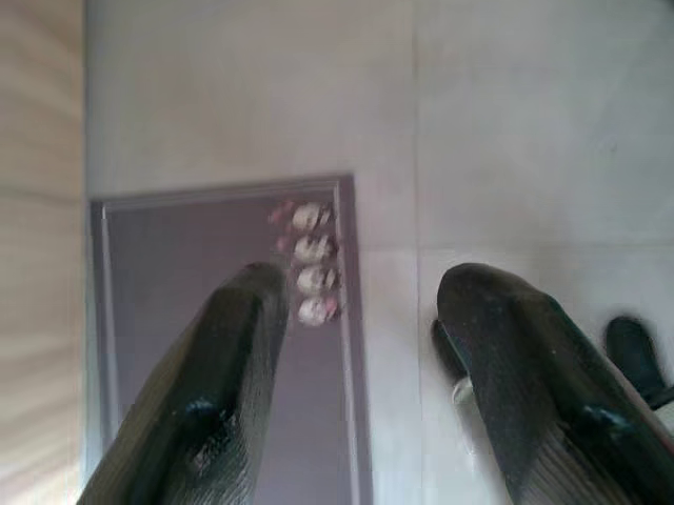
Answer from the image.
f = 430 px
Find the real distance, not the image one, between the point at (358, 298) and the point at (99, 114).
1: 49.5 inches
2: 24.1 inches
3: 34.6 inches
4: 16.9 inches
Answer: 2
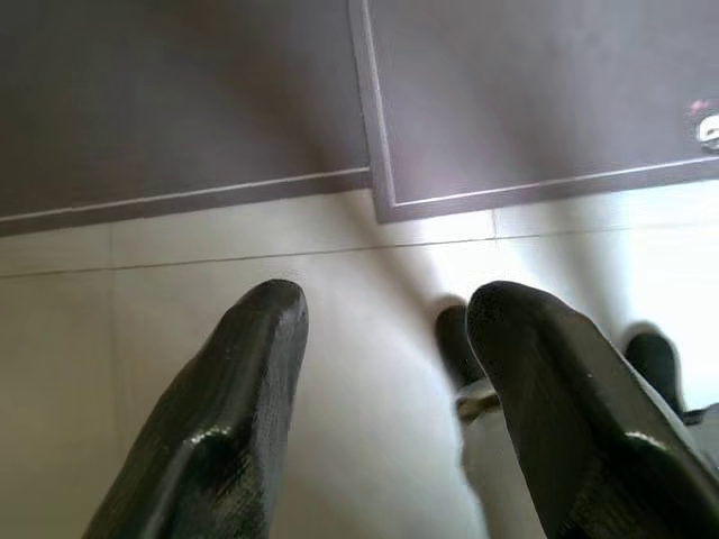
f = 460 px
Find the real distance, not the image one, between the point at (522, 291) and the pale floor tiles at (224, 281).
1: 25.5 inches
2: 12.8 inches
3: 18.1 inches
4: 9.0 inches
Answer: 1
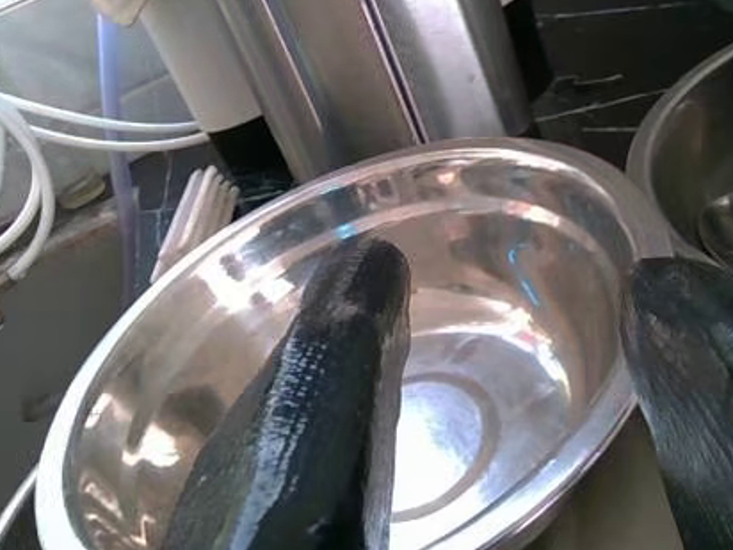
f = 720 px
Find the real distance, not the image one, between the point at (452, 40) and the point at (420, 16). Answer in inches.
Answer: 0.7 inches
